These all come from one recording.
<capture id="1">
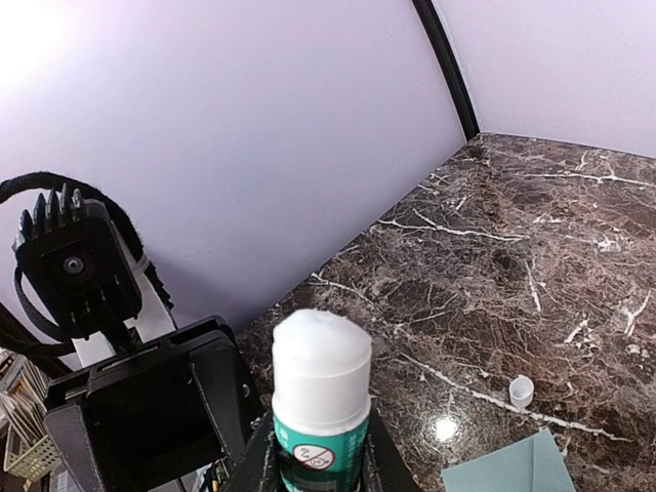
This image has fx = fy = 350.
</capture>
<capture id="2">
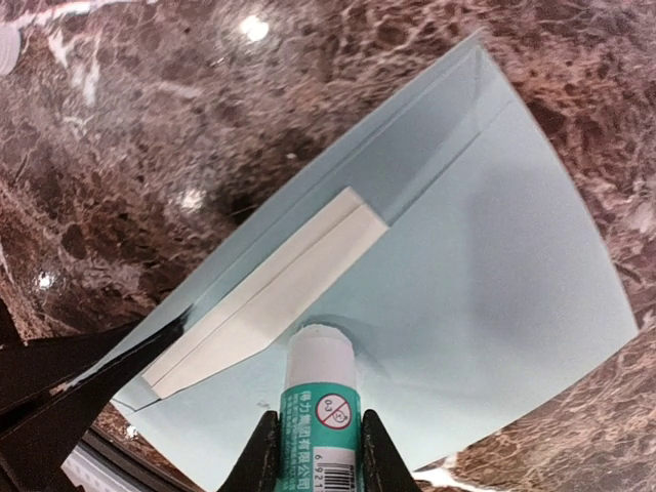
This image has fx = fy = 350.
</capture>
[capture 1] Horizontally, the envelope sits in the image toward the right.
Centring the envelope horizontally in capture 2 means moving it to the left.
